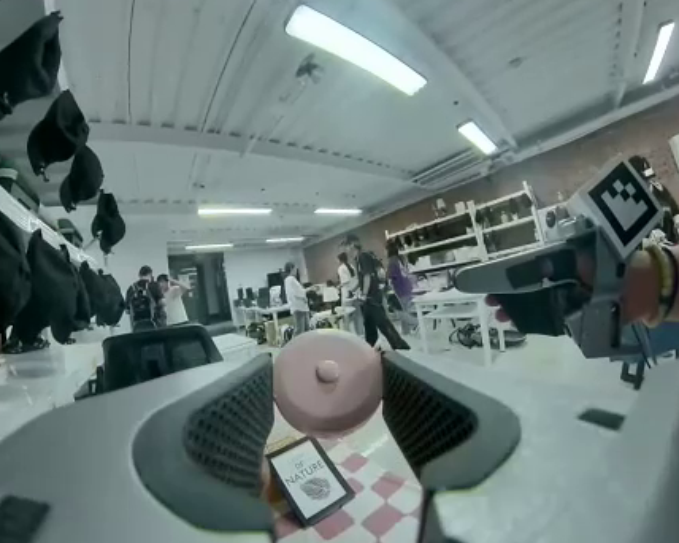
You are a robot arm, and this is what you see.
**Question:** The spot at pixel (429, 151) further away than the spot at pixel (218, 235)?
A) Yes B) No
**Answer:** B

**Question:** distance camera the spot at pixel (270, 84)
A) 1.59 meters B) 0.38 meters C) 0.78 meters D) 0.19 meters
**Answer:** A

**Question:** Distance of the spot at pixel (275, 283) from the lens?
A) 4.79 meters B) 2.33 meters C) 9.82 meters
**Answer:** A

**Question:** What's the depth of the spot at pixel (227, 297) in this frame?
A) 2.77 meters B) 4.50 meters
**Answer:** B

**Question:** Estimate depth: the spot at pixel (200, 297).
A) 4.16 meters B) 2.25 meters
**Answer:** A

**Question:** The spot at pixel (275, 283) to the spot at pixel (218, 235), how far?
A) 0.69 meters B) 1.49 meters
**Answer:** B

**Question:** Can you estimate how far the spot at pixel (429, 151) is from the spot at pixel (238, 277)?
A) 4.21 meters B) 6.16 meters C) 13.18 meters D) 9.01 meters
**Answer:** A

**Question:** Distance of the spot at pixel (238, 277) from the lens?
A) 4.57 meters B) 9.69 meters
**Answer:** A

